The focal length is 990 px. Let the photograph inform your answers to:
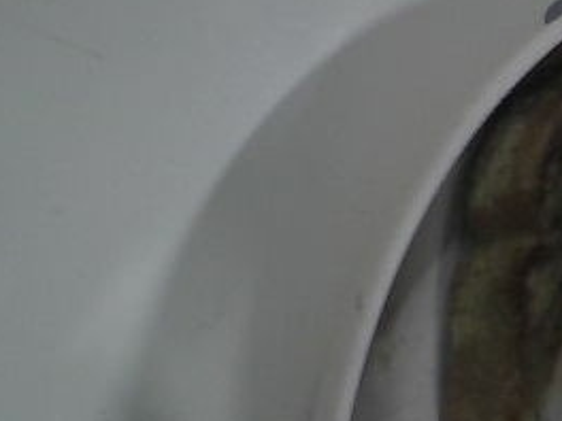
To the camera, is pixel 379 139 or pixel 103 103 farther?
pixel 379 139

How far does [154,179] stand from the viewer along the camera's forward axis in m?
0.162

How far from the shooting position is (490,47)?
0.195m

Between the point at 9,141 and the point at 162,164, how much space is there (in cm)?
2.6

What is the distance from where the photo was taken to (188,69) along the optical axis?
16.3 cm

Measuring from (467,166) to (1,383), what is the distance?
0.091 m

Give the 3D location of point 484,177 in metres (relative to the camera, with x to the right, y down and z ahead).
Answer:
(0.037, -0.006, 0.182)

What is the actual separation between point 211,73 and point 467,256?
0.059 meters

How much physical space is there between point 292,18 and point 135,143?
1.45 inches

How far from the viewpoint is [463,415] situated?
0.183 m

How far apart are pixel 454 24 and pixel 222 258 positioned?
6.5 cm

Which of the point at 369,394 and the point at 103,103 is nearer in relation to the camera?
the point at 103,103

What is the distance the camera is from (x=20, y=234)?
0.152m

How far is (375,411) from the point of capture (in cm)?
18.0

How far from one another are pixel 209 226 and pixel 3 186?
3.6cm

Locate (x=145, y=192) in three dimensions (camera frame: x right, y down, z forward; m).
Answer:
(-0.022, -0.003, 0.161)

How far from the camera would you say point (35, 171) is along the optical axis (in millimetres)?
152

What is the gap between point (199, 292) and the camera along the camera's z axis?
0.168 meters

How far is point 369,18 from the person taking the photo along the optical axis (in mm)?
180

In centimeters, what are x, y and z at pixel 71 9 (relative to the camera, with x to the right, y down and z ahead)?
(-3.3, -3.1, 15.2)

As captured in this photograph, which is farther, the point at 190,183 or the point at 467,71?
the point at 467,71
